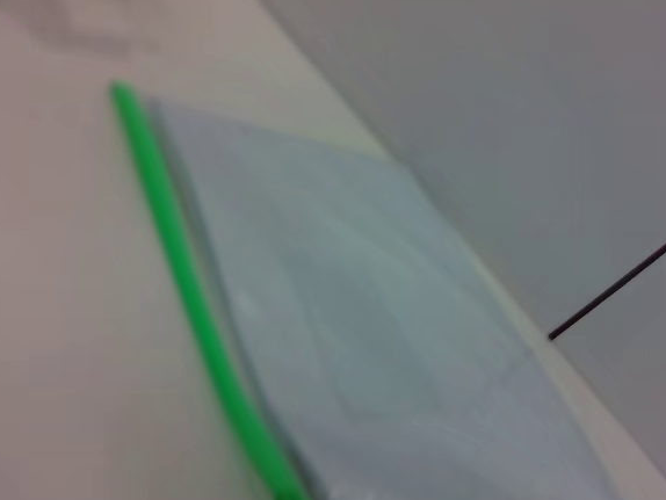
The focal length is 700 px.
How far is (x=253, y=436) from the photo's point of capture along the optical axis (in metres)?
0.266

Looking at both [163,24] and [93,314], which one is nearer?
[93,314]

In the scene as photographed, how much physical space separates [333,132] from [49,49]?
191 mm

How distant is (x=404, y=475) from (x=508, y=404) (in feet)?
0.358

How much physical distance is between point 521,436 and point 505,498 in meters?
0.049

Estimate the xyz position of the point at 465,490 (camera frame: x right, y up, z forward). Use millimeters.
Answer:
(60, -108, 317)

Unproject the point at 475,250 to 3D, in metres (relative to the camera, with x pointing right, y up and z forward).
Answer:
(0.101, 0.000, 0.498)

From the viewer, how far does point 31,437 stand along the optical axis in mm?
218

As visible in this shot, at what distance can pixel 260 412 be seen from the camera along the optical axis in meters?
0.276

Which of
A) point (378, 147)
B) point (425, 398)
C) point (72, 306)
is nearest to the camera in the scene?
point (72, 306)

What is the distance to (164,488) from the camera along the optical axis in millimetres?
232

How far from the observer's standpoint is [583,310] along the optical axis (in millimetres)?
463

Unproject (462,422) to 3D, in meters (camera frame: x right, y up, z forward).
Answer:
(0.064, -0.086, 0.349)

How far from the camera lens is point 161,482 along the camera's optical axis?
23.3cm

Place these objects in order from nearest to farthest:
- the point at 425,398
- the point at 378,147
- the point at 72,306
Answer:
the point at 72,306, the point at 425,398, the point at 378,147

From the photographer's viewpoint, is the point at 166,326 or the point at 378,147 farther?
the point at 378,147

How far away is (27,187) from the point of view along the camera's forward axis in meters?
0.283

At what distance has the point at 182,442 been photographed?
0.247 meters

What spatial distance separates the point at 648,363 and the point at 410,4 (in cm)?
29.1

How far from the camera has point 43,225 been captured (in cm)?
27.6

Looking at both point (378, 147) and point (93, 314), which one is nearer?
point (93, 314)

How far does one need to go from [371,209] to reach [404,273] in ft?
0.170

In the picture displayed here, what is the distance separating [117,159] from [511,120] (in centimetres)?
26.7
